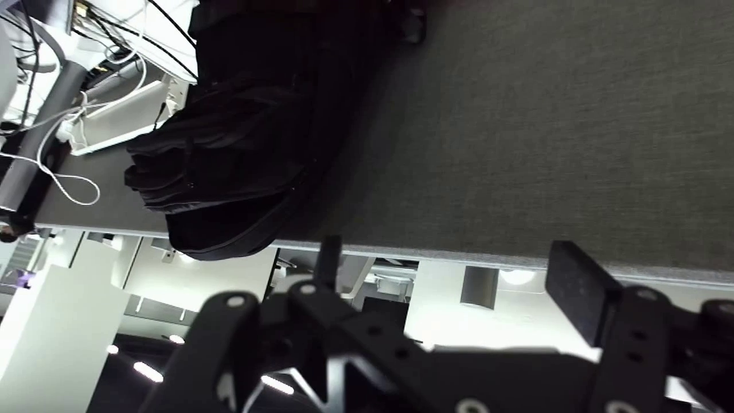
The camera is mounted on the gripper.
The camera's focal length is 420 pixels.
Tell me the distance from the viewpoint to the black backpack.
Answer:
518 mm
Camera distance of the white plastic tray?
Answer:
1237 mm
